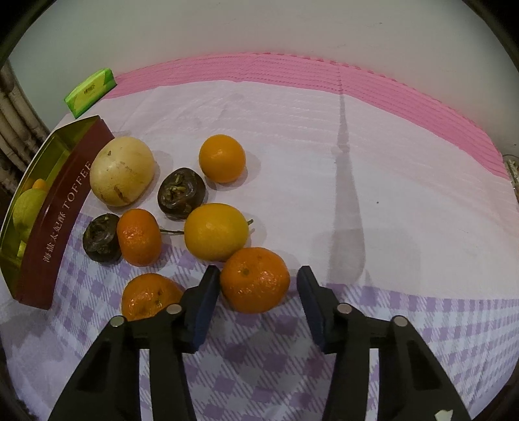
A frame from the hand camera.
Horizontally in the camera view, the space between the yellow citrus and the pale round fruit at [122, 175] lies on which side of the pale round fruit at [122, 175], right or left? right
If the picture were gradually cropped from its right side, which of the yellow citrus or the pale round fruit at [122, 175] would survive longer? the pale round fruit
